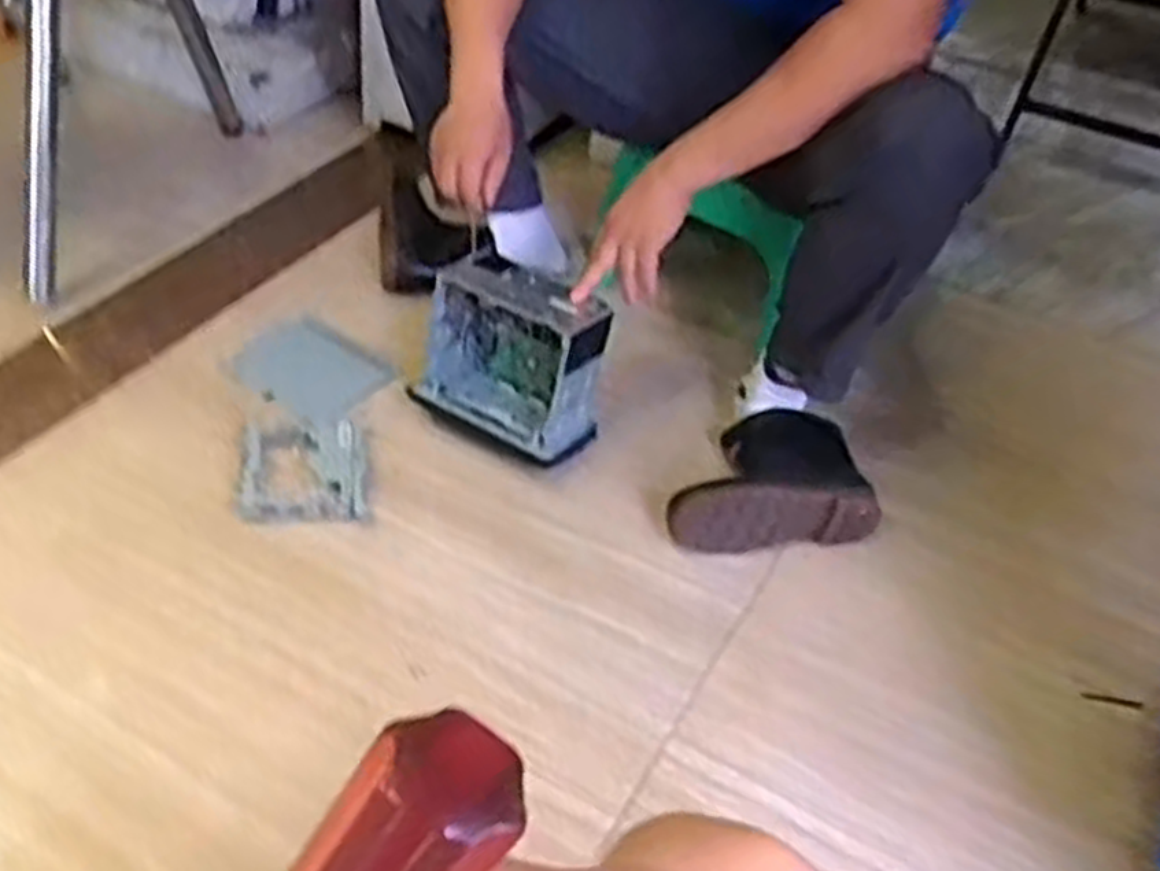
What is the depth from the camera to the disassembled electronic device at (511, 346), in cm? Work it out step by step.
Opposite edges: (428, 318), (598, 391)
Real span across the line of sight ≈ 21.5 cm
Span in pixels = √((598 - 428)² + (391 - 318)²) = 185 px
Focal length ≈ 1070 px
Depth = focal length × real span / span in pixels = 1070 × 21.5 / 185 = 124.4 cm
